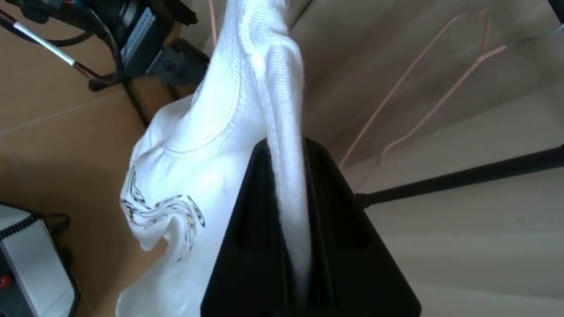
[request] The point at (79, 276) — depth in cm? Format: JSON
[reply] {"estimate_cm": 101.6}
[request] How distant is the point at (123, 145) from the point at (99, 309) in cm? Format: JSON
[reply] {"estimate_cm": 58.7}
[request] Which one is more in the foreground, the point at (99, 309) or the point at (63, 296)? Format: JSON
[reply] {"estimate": "point at (63, 296)"}
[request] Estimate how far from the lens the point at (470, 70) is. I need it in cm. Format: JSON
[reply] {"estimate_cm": 58.8}
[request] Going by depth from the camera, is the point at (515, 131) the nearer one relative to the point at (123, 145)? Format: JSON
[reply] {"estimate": true}
